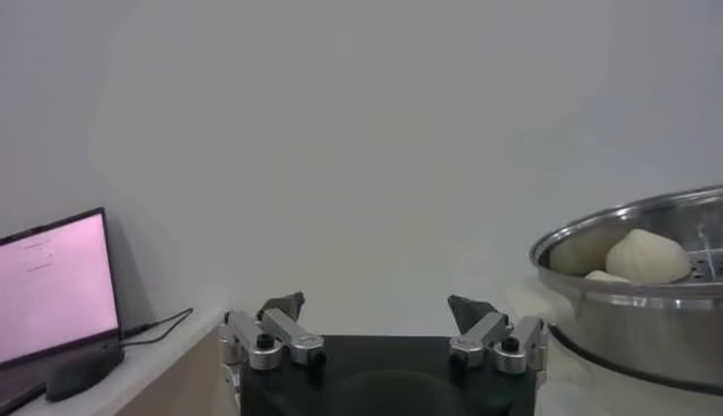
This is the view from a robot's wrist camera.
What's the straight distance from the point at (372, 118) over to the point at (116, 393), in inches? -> The distance is about 20.9 inches.
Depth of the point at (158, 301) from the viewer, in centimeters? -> It's 71.2 centimeters away.
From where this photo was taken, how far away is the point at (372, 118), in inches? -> The depth is 25.8 inches.
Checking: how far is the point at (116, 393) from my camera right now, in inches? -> Roughly 16.3 inches from the viewpoint.
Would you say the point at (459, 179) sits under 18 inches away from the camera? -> no
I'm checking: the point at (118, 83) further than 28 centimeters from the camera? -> yes
